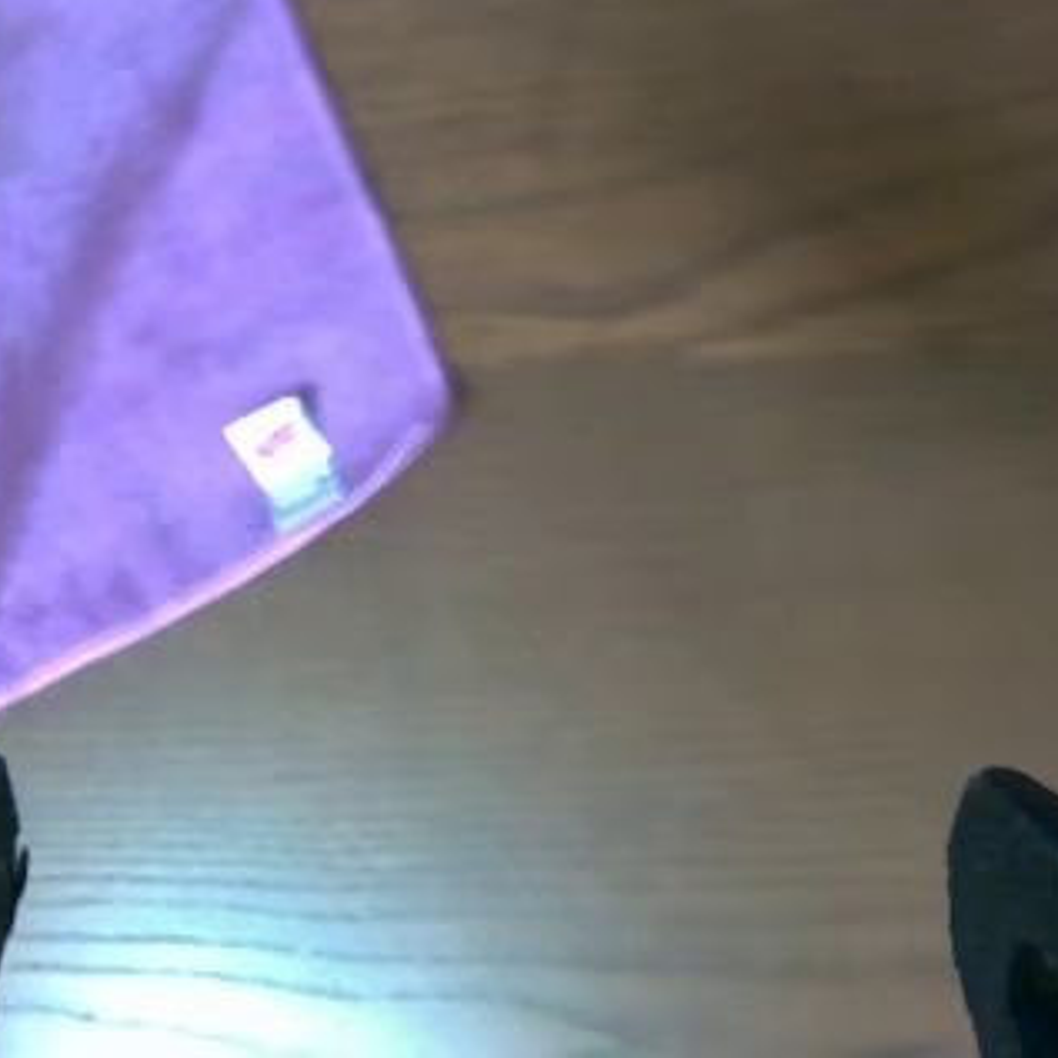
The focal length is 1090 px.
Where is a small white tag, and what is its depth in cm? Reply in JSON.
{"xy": [275, 438], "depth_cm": 30.7}
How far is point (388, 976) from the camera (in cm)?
28.5
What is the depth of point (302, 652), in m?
0.299
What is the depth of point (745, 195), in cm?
30.4
